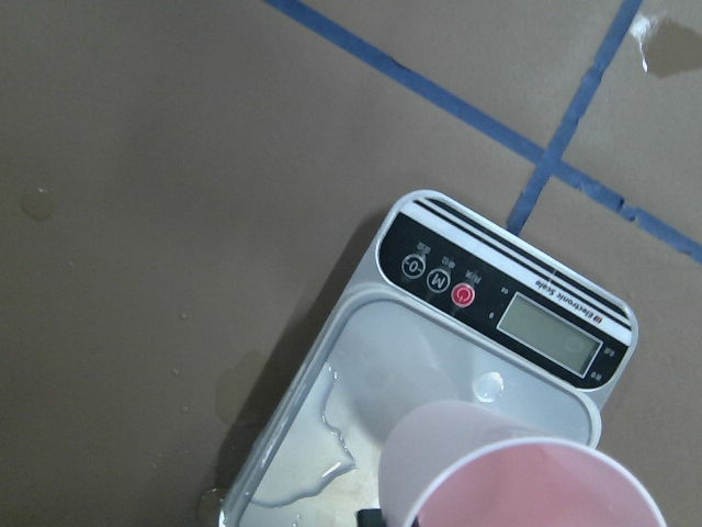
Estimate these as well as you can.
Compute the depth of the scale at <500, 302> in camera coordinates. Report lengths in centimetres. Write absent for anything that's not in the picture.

25.7 centimeters or so.

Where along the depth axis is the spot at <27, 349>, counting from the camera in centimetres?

The spot at <27, 349> sits about 25.6 centimeters away.

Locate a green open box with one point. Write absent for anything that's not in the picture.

absent

